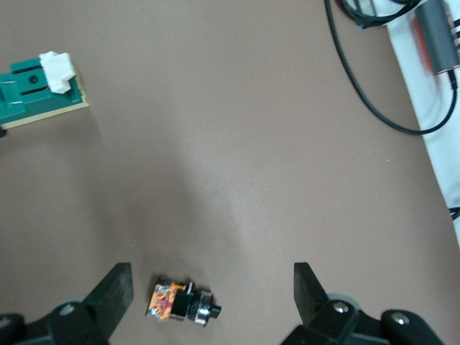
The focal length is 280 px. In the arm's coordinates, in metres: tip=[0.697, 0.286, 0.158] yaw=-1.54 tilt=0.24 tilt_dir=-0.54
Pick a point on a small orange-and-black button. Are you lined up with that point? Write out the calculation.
Small orange-and-black button: at (180, 304)
Where the gripper would land: (203, 236)
Offset right in the image ≈ -0.025 m
Offset up in the image ≈ -0.067 m
Image right, in the arm's axes = (cos(yaw), sin(yaw)) = (cos(-1.54), sin(-1.54)) = (0.031, -1.000)
Image up, in the arm's axes = (-sin(yaw), cos(yaw)) = (1.000, 0.031)
Move = offset right × image right + offset up × image up = -0.025 × (0.031, -1.000) + (-0.067) × (1.000, 0.031) = (-0.068, 0.023) m
New position = tip + move = (0.697, 0.286) + (-0.068, 0.023) = (0.629, 0.309) m
Length of the move = √((-0.068)² + 0.023²) = 0.072 m
Lined up (within 0.02 m)? 0.072 ≥ 0.02, so no
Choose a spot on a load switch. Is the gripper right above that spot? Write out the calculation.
Load switch: at (36, 89)
Where the gripper would land: (203, 236)
Offset right in the image ≈ -0.164 m
Offset up in the image ≈ 0.153 m
Image right, in the arm's axes = (cos(yaw), sin(yaw)) = (cos(-1.54), sin(-1.54)) = (0.031, -1.000)
Image up, in the arm's axes = (-sin(yaw), cos(yaw)) = (1.000, 0.031)
Move = offset right × image right + offset up × image up = -0.164 × (0.031, -1.000) + 0.153 × (1.000, 0.031) = (0.148, 0.169) m
New position = tip + move = (0.697, 0.286) + (0.148, 0.169) = (0.845, 0.455) m
Length of the move = √(0.148² + 0.169²) = 0.225 m
Lined up (within 0.02 m)? 0.225 ≥ 0.02, so no
